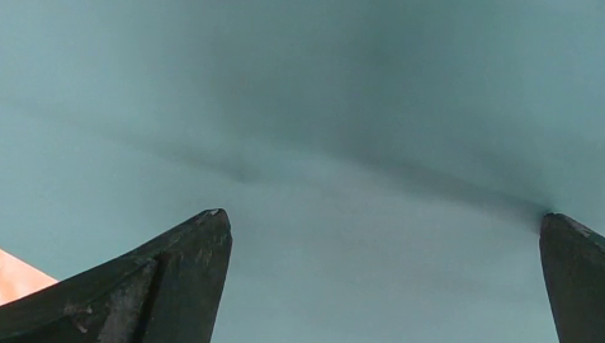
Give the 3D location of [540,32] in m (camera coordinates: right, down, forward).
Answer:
(0.058, -0.034, 0.125)

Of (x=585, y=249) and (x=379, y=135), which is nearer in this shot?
(x=585, y=249)

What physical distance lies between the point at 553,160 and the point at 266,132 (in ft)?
0.263

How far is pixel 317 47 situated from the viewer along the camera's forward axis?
145 millimetres

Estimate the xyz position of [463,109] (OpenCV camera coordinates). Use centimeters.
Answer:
(4.2, -1.6, 14.0)

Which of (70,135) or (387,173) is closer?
(387,173)

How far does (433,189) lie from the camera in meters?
0.153

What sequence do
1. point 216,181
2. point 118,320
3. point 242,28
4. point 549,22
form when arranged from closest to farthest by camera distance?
point 118,320
point 549,22
point 242,28
point 216,181

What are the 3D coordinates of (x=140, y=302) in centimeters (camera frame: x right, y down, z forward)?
(-2.8, 2.3, 10.3)

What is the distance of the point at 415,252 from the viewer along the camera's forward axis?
164mm

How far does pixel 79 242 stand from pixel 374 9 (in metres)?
0.134

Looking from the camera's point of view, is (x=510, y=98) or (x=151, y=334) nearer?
(x=151, y=334)

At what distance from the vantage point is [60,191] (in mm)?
196

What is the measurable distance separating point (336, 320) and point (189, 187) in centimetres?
6.5

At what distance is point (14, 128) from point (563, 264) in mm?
171

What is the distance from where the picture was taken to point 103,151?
0.601 ft

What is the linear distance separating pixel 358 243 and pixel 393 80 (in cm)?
5.3

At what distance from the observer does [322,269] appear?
0.177 meters

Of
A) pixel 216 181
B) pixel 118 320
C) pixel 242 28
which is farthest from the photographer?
pixel 216 181

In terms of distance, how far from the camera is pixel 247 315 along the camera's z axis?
7.71 inches

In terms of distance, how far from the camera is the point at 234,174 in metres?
0.171

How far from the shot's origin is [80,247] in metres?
0.204

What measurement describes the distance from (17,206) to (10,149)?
0.073 ft
